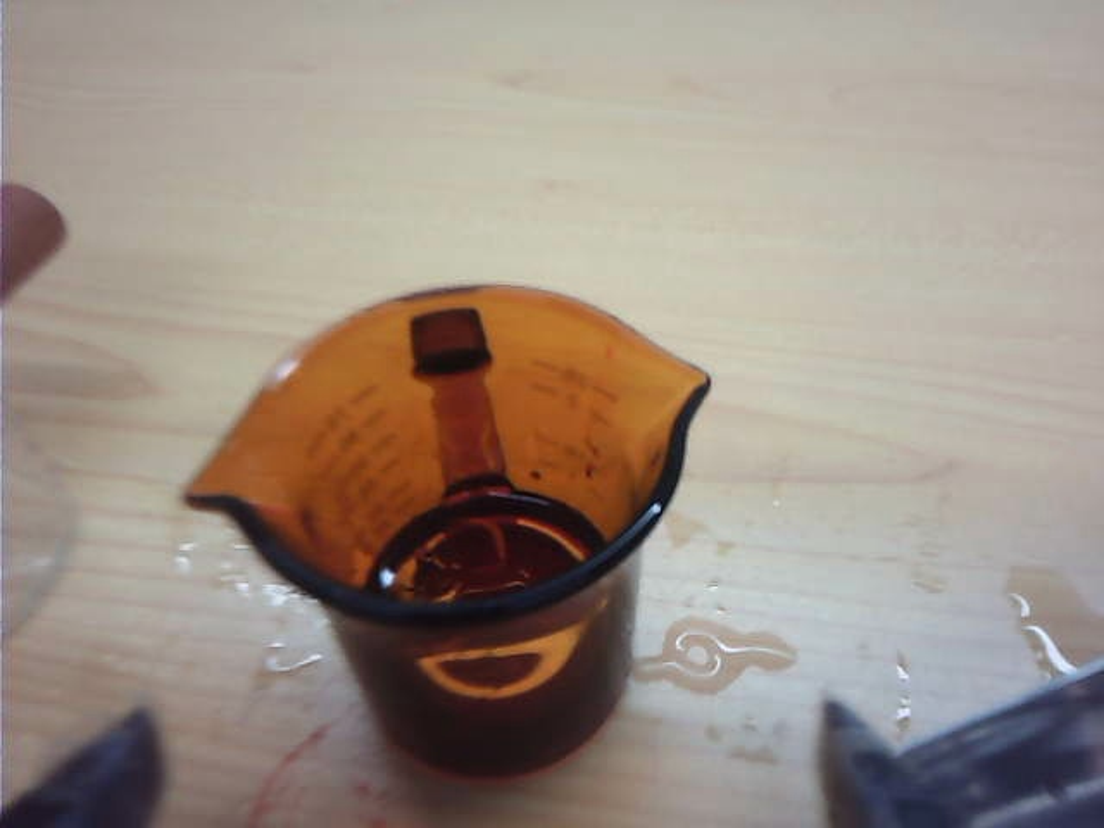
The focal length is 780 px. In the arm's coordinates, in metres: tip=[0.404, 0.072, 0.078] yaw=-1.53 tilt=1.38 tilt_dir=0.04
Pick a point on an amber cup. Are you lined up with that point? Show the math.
Amber cup: pixel (475, 518)
Spot straight below the gripper: (488, 716)
Gap right in the picture ≈ -0.010 m
Gap up in the picture ≈ 0.053 m
Picture right, in the arm's axes = (cos(yaw), sin(yaw)) = (cos(-1.53), sin(-1.53)) = (0.041, -0.999)
Picture up, in the arm's axes = (-sin(yaw), cos(yaw)) = (0.999, 0.041)
Move = gap right × picture right + gap up × picture up = -0.010 × (0.041, -0.999) + 0.053 × (0.999, 0.041) = (0.053, 0.012) m
Goal = tip + move = (0.404, 0.072) + (0.053, 0.012) = (0.457, 0.084) m
Length of the move = √(0.053² + 0.012²) = 0.054 m
Lined up (within 0.02 m)? 0.054 ≥ 0.02, so no
